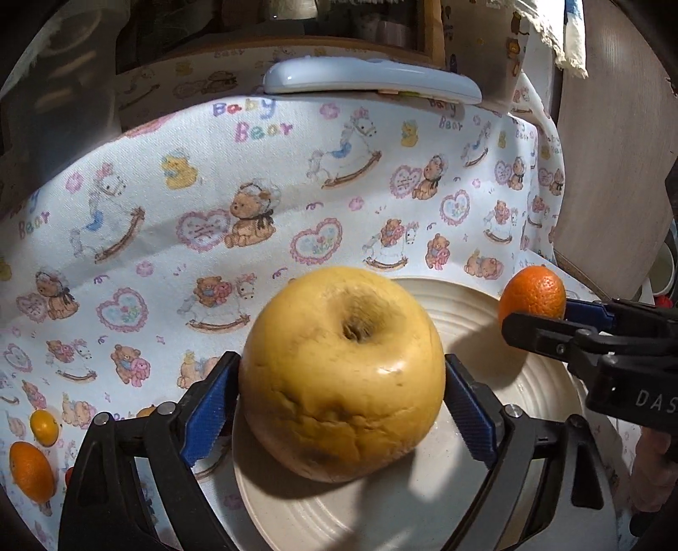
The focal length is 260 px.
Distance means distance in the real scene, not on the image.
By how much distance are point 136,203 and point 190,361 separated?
0.355 ft

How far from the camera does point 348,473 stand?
0.231 feet

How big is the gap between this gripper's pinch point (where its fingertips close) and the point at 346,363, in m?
0.061

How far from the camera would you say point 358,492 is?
0.095 meters

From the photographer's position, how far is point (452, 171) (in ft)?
0.600

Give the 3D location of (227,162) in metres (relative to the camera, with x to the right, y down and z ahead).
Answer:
(-0.051, -0.056, 0.104)

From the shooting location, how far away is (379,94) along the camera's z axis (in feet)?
0.380

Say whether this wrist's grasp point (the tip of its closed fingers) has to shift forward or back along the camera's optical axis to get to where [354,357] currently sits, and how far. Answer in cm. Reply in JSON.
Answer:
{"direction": "back", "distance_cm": 5.8}

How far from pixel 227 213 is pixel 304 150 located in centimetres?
5.0

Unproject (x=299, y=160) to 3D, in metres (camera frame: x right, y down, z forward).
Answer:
(-0.019, -0.062, 0.121)

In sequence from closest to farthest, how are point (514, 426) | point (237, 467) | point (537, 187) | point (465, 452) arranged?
point (514, 426) < point (237, 467) < point (465, 452) < point (537, 187)

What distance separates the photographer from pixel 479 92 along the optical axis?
12.4 cm

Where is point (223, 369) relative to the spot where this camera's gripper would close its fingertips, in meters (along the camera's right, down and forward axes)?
(-0.045, -0.001, -0.039)

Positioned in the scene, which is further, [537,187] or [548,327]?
[537,187]

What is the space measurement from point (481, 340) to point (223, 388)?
158 mm

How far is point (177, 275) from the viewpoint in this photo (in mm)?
124

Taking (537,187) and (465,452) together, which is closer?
(465,452)

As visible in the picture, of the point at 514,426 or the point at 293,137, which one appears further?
the point at 293,137

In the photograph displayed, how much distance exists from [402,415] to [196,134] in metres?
0.134

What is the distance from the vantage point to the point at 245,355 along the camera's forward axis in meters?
0.085

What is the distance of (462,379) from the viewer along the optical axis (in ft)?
0.279

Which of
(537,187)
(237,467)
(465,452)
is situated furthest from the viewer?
(537,187)

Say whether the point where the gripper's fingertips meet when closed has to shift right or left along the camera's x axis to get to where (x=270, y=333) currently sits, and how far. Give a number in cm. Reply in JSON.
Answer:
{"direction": "left", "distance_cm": 2.2}

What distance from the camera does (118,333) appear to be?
0.119 m

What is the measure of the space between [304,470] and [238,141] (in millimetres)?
137

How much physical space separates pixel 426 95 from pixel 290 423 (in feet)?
0.580

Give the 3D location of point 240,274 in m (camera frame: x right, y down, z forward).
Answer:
(-0.058, -0.005, 0.147)
